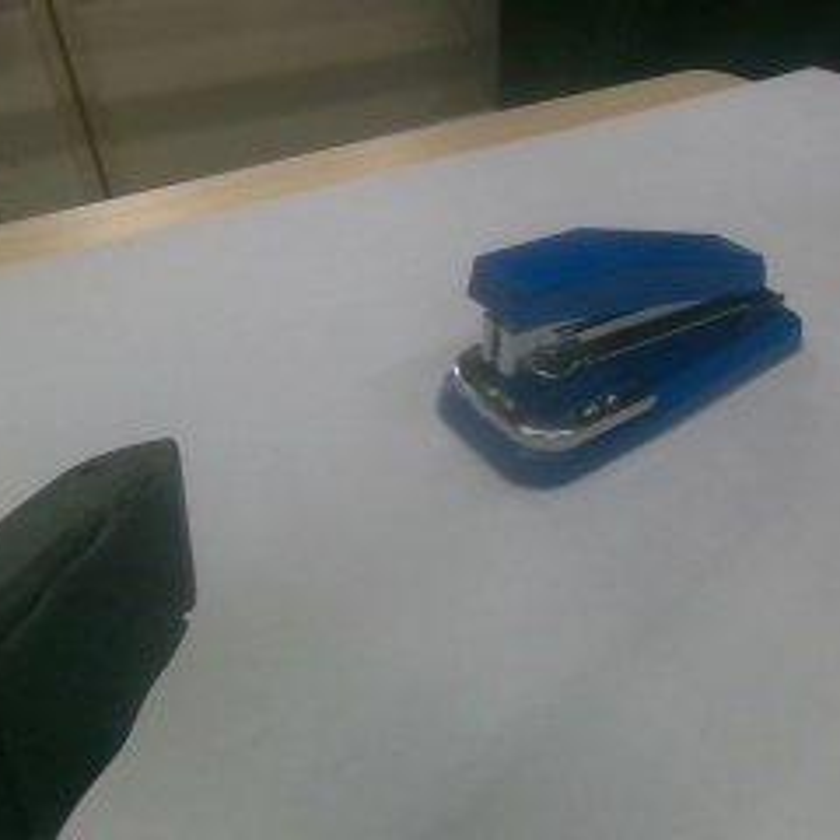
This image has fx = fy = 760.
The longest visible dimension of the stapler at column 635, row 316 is 11.2 cm.
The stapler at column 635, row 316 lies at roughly 23.7 cm from the camera.
